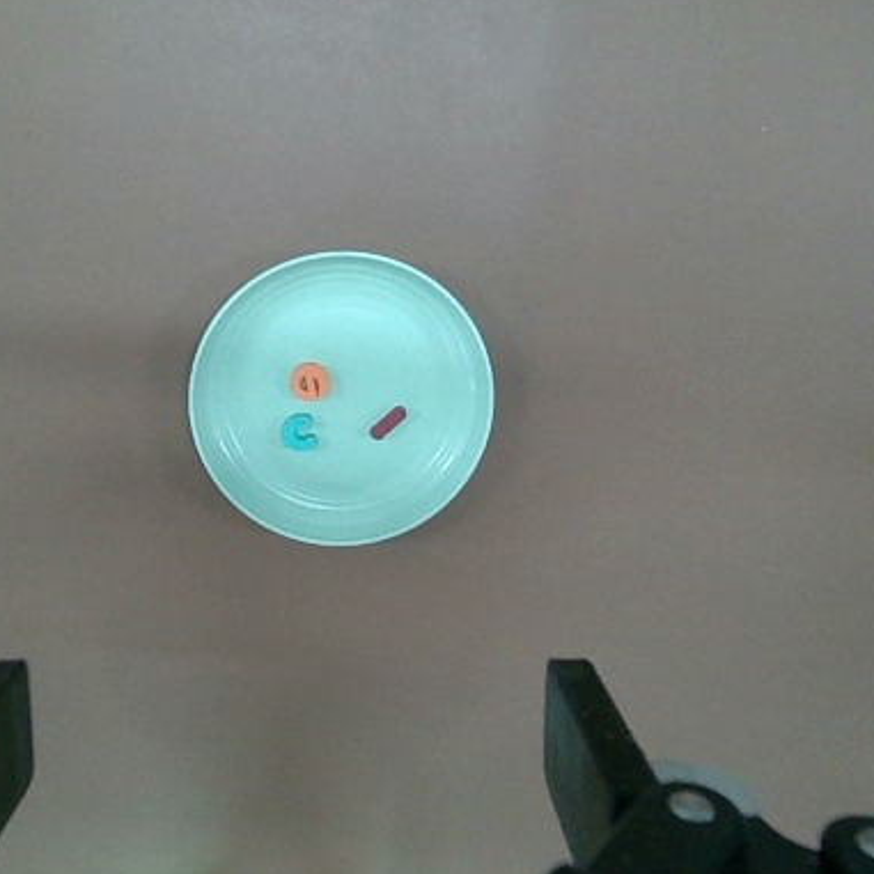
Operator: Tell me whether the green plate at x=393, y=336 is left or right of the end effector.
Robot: right
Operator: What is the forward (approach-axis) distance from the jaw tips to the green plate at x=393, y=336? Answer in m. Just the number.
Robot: 0.43
